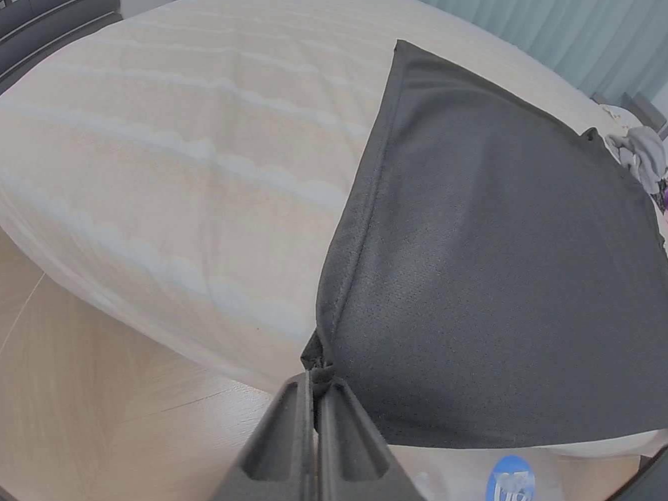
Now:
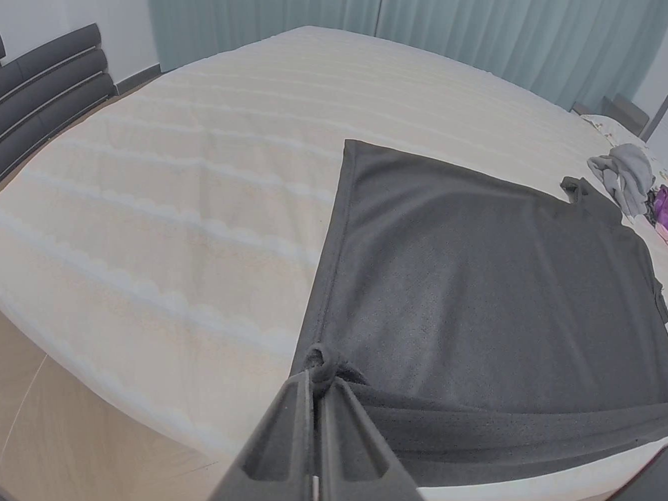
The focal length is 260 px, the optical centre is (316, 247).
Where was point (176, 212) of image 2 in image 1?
[206, 82]
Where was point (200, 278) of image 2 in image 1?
[231, 132]
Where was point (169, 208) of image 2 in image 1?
[199, 79]
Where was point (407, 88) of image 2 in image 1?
[437, 34]
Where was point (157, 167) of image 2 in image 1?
[186, 53]
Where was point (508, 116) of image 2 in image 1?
[533, 79]
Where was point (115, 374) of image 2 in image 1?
[114, 225]
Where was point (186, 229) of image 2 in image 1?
[217, 94]
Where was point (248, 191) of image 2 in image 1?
[284, 74]
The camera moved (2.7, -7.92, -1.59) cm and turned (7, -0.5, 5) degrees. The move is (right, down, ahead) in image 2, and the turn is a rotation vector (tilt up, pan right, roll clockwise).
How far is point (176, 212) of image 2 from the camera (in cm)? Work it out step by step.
Same point in image 1: (206, 82)
Lens distortion: too large to triangulate
Depth by eye ≈ 23.0 cm
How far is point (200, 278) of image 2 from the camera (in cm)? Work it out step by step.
Same point in image 1: (231, 132)
Lens distortion: too large to triangulate
Depth by eye ≈ 19.4 cm
